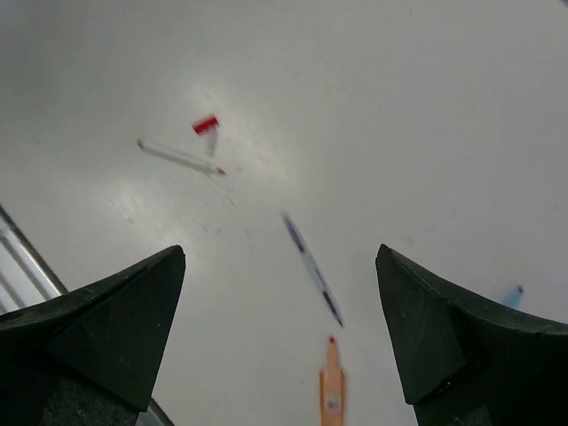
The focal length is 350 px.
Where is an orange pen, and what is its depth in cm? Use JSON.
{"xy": [332, 376], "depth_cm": 38.3}
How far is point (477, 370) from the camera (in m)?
0.068
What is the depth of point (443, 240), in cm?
40.7
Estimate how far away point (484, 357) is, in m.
0.065
